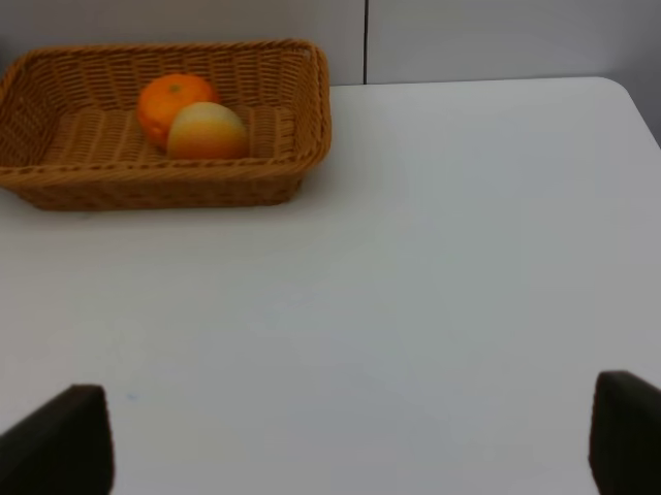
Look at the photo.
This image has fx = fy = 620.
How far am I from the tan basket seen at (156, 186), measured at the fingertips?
About 42.2cm
